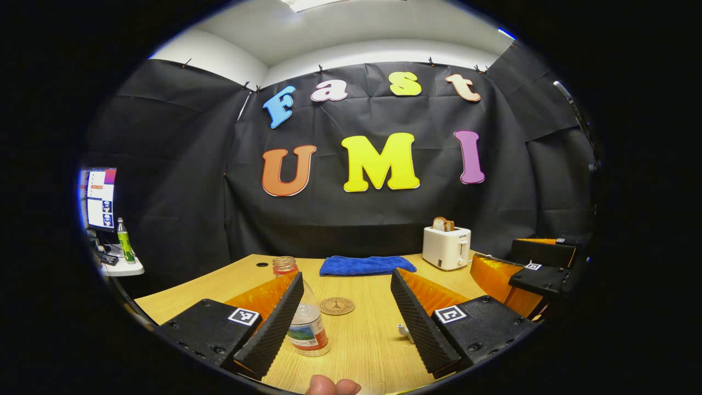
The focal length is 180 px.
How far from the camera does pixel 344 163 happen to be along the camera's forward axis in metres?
0.755

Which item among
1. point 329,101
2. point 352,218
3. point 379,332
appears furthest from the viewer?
point 329,101

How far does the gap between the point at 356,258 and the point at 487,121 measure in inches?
40.61

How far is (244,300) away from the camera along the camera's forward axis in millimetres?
81

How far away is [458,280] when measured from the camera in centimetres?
39.1

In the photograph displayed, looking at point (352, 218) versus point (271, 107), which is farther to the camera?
point (271, 107)

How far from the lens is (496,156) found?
2.036ft

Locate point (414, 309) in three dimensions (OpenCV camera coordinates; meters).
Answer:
(0.039, 0.074, 0.081)

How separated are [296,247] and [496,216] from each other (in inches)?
37.99

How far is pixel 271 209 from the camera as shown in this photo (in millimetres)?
758

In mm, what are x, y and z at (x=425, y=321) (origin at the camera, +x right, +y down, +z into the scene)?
(39, 70, 63)

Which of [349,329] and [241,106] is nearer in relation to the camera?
[349,329]

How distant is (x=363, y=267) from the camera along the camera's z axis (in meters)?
0.560

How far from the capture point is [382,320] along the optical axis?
0.279 metres

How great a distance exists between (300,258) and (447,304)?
736 millimetres

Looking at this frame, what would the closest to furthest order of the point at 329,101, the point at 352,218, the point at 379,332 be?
the point at 379,332 < the point at 352,218 < the point at 329,101

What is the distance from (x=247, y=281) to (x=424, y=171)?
823 mm

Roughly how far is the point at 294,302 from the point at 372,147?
0.738 meters

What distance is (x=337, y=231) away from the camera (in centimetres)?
71.1

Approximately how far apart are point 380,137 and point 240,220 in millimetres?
833

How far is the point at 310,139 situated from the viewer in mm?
810

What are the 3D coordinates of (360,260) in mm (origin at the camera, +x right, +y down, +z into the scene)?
(40, 257, 633)

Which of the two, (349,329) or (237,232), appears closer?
(349,329)
